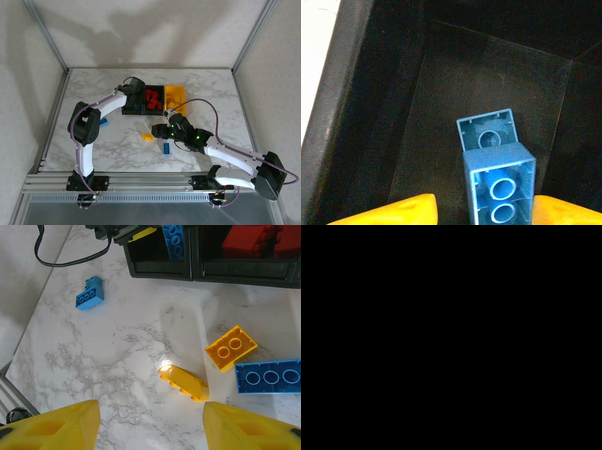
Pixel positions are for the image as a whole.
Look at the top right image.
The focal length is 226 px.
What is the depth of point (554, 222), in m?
0.069
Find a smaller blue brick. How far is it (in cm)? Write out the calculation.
Location: (486, 129)
Opposite edges: (460, 136), (514, 124)
Span in the image = sqrt((514 - 460)**2 + (136 - 124)**2) = 55 px
Real span ~ 3.2 cm
Distance = focal length * real span / span in the image = 226 * 3.2 / 55 = 13.1 cm
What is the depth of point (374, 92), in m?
0.092
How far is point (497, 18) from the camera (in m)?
0.127
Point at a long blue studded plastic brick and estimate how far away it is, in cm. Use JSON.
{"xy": [499, 209], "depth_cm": 12.1}
